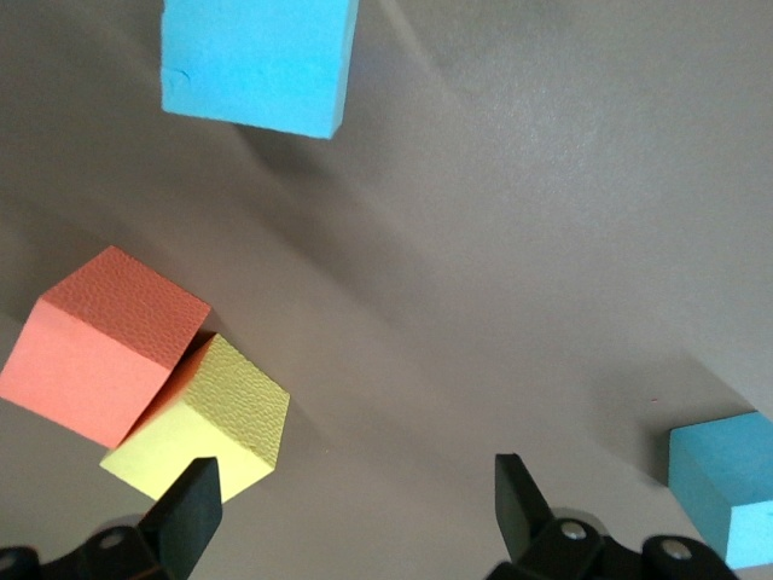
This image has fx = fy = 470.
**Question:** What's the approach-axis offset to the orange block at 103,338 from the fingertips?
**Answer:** 3.8 cm

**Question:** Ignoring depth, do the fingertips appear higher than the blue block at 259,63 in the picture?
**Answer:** no

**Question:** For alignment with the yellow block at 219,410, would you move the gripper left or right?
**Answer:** left

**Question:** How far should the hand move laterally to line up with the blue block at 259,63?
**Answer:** left: 3.2 cm

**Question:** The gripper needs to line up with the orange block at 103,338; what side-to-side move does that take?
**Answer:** left: 11.0 cm

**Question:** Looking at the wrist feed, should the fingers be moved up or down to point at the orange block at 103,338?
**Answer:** up

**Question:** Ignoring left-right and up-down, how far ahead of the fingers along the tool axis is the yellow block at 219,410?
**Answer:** 6.6 cm

